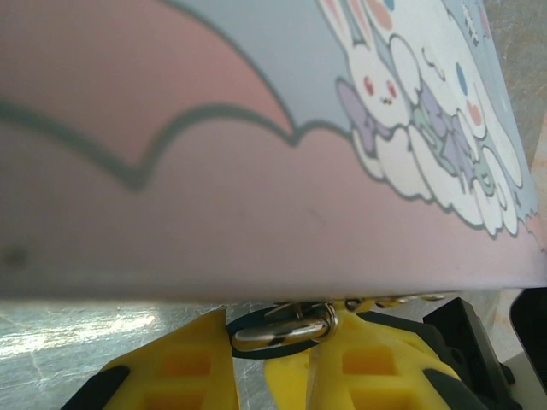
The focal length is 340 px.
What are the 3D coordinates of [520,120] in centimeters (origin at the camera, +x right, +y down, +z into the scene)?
(32.7, -11.2, 43.4)

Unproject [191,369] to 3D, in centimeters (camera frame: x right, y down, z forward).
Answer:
(-1.6, 3.3, 6.7)

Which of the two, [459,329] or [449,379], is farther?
[459,329]

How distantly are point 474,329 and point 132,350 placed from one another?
0.16 metres

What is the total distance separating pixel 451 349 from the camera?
5.67 inches

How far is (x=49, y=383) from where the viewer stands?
0.13m

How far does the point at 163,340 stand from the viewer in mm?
74

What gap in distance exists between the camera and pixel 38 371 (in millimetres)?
125

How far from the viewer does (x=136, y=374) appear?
2.47 inches

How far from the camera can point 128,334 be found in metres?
0.14

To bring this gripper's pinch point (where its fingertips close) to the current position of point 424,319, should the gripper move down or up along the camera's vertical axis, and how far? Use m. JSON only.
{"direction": "down", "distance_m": 0.024}

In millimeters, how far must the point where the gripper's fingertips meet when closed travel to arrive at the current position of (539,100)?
567

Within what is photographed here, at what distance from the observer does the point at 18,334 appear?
0.12 m

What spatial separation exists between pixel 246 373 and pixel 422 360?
0.503 ft

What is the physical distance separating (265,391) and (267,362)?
10.1 cm

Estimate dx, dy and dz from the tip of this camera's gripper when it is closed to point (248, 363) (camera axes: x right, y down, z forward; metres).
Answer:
(-0.013, 0.057, 0.102)

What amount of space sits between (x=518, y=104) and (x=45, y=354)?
20.67 inches

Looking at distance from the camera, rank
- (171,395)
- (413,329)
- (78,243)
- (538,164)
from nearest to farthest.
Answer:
(78,243) < (171,395) < (413,329) < (538,164)

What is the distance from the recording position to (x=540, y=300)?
0.12 meters

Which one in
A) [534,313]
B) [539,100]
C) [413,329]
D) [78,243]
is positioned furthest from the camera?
[539,100]

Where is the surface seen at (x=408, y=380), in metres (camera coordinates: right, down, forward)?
(0.026, 0.032, 0.061)

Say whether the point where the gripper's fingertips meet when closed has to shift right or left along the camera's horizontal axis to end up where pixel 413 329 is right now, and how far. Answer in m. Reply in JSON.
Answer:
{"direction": "right", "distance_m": 0.060}

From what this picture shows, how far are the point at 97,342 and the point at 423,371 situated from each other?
126 millimetres

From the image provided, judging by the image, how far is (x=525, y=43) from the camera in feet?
1.28

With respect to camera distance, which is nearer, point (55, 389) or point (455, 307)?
point (55, 389)

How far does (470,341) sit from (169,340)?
0.455 ft

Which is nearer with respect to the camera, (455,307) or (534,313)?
(534,313)
